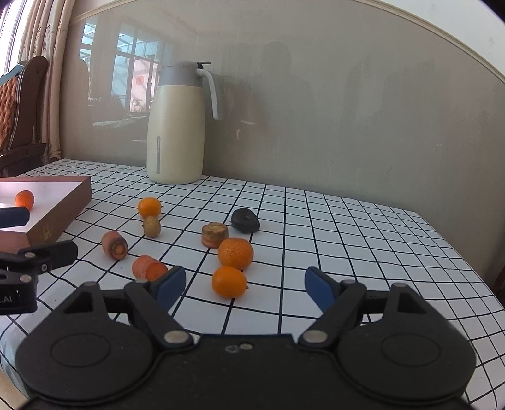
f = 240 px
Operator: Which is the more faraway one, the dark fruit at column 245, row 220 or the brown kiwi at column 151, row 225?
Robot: the dark fruit
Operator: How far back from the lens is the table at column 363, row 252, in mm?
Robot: 328 millimeters
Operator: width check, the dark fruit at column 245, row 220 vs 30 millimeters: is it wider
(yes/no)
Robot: yes
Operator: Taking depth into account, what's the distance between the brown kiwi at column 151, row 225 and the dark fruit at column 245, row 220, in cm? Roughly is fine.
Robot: 13 centimeters
